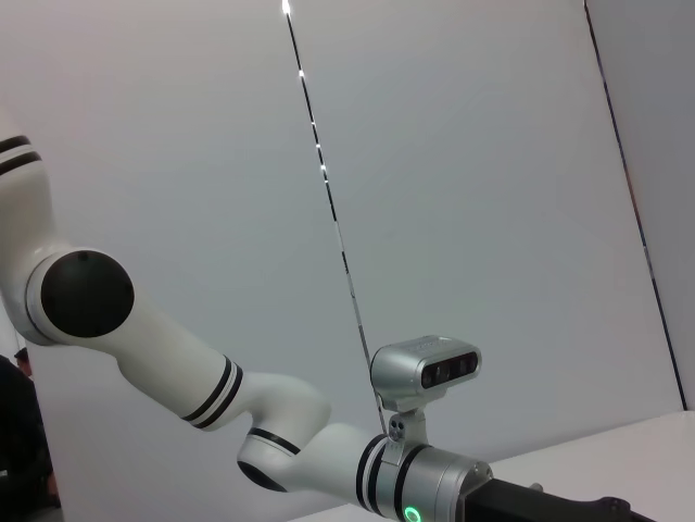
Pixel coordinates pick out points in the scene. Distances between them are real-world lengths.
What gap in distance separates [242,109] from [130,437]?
44.2 centimetres

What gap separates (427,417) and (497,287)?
19.9 cm

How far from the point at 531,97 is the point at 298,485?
0.62 metres

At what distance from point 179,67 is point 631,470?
730 millimetres

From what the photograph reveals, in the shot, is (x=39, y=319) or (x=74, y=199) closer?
(x=39, y=319)

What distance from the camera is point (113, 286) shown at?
49.3cm

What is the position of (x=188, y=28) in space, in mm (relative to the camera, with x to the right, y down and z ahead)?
(-216, -303, 860)

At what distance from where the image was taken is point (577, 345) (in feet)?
2.96

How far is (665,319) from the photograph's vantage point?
0.91 meters

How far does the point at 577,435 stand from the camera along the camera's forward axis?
899 mm

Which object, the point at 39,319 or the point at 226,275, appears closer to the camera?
the point at 39,319

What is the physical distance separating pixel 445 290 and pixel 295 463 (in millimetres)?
407

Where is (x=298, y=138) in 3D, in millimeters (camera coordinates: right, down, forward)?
(-75, -164, 871)

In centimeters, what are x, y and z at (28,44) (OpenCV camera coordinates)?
(-41.1, -27.6, 83.7)

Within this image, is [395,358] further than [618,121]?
No

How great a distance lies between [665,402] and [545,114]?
0.43 meters

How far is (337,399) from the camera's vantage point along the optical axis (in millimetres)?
868

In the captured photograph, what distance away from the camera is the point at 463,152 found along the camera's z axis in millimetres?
894

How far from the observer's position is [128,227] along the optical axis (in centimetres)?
84.3

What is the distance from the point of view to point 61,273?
47.7 cm

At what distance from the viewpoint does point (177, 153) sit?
853 millimetres
